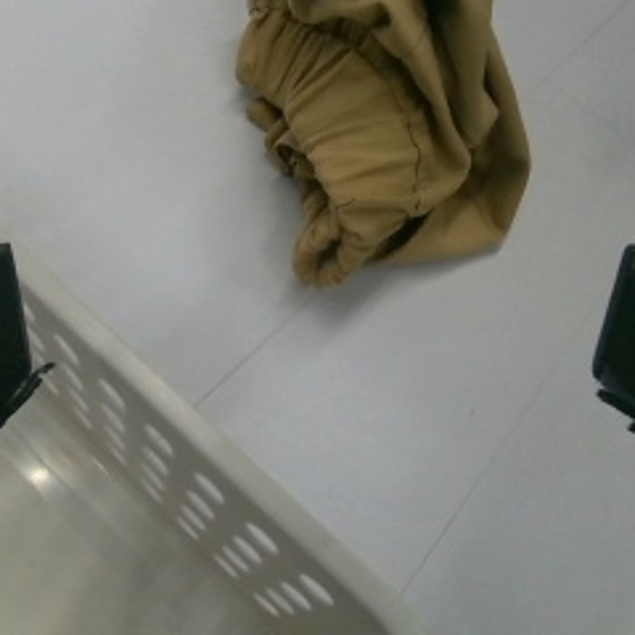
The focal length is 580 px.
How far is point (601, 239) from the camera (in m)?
0.278
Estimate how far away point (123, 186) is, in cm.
24.2
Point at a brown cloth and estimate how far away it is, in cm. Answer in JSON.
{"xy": [384, 112], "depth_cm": 20.4}
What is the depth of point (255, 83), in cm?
26.2
